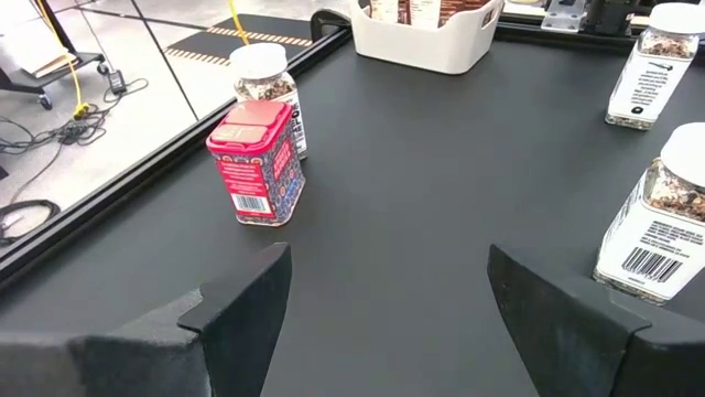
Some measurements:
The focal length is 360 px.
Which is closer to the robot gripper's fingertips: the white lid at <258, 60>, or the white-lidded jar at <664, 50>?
The white lid
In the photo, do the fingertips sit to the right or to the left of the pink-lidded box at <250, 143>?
Right
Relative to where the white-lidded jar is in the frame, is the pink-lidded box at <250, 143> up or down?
Down
